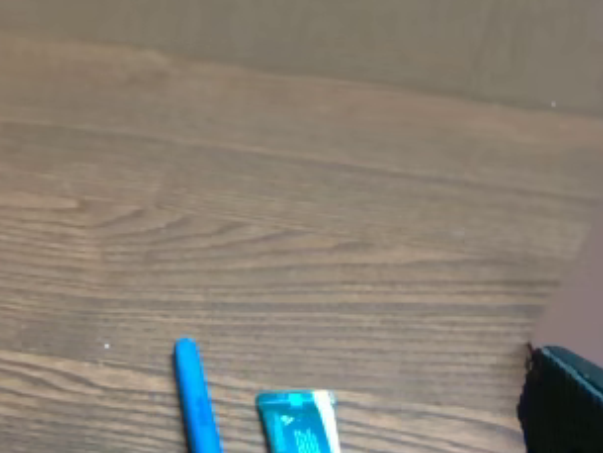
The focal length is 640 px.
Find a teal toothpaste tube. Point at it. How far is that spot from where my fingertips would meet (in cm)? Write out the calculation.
Where the fingertips would meet: pixel (207, 369), depth ~ 9.5 cm
Teal toothpaste tube: pixel (297, 414), depth ~ 27.6 cm
Ahead = object depth - fingertip depth = 27.6 - 9.5 = 18.1 cm
Right of the fingertips ~ 3.7 cm
Down from the fingertips ~ 8.3 cm
Distance = sqrt(ahead**2 + right**2 + down**2) = sqrt(18.1**2 + 3.7**2 + 8.3**2) = 20.3 cm
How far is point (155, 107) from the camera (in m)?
0.52
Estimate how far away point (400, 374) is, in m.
0.32
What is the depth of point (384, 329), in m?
0.34
